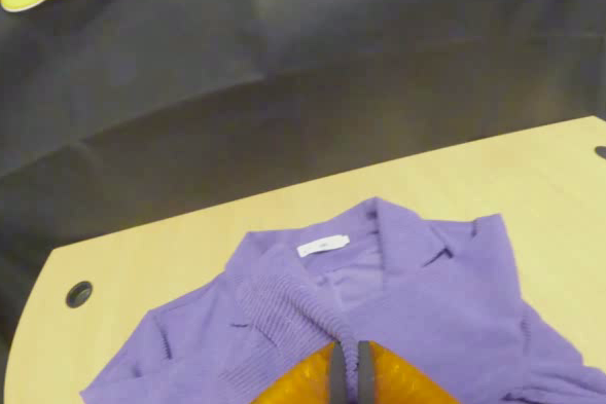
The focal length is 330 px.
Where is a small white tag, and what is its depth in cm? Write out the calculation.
Location: (322, 244)
Edge pixels: (296, 251), (348, 238)
Apparent span = √((348 - 296)² + (251 - 238)²) = 54 px
Real span ≈ 5.9 cm
Distance = focal length · real span / apparent span = 330 · 5.9 / 54 = 36.1 cm
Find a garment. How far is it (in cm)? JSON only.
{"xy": [432, 305], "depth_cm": 25.2}
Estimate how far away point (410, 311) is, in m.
0.252
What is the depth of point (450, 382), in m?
0.187
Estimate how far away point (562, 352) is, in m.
0.185
